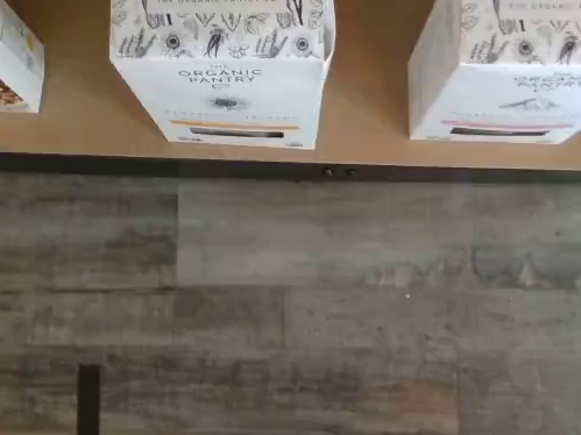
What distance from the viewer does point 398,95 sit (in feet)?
1.881

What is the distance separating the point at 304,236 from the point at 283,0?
0.279 metres

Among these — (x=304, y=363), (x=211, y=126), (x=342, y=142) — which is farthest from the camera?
(x=304, y=363)

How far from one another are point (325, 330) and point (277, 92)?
254mm

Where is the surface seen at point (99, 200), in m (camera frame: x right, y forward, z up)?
(-0.172, 0.636, 0.015)

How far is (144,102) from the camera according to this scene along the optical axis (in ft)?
1.529

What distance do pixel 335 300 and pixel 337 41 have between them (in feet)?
0.729

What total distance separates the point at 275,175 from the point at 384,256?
0.122 m

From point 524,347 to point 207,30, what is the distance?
396 millimetres

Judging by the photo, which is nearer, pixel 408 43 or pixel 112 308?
pixel 408 43

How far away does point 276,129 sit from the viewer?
1.688 ft

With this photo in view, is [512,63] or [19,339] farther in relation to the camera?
[19,339]

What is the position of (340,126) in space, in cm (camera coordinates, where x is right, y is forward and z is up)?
(4.1, 57.1, 7.4)

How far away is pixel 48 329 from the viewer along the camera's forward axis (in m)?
0.617

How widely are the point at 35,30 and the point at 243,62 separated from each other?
0.270m

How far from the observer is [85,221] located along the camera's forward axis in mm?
633

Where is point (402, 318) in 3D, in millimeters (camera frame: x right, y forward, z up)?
(98, 615, -88)

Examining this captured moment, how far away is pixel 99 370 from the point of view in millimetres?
611

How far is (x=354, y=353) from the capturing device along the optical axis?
2.003 ft

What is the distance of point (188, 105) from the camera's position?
18.27 inches

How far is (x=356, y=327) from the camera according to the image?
614mm

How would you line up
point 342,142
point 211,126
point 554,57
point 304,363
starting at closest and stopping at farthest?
point 554,57, point 211,126, point 342,142, point 304,363

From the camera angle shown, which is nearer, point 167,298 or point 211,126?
point 211,126
